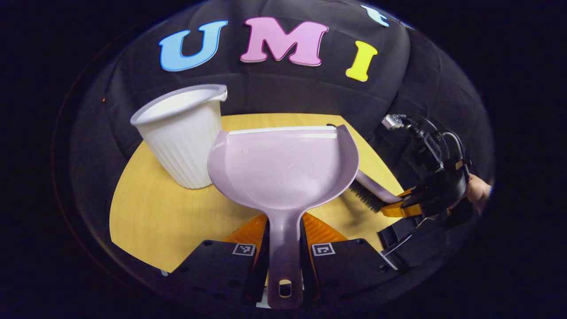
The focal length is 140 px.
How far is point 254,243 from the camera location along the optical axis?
0.081m

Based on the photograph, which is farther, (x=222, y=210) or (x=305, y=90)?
(x=305, y=90)

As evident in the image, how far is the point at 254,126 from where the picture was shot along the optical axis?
0.504 metres

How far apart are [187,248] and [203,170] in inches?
7.92

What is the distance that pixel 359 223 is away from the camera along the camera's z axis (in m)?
0.262

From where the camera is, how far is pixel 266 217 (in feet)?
0.395

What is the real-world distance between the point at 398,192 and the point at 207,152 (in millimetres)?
539

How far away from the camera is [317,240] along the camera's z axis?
0.272 feet

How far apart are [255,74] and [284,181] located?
48.2 cm

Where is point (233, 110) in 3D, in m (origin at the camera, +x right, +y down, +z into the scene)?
(-0.211, -0.248, 0.542)

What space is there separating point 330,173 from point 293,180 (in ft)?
0.142

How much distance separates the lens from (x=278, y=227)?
0.107m

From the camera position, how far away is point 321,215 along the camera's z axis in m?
0.278

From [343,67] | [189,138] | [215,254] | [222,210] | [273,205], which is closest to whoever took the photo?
[215,254]

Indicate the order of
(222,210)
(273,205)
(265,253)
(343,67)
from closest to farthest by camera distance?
(265,253) → (273,205) → (222,210) → (343,67)

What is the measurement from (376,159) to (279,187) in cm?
46.4

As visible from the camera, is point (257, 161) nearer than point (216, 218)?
Yes

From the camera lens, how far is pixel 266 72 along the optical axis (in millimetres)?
419

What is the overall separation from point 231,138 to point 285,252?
6.13 inches

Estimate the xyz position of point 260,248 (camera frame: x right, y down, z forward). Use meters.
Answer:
(-0.015, 0.064, 0.076)

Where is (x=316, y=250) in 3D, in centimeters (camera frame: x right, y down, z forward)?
(2.0, 5.9, 6.7)

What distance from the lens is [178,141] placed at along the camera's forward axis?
0.185 metres

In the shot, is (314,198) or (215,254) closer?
(215,254)
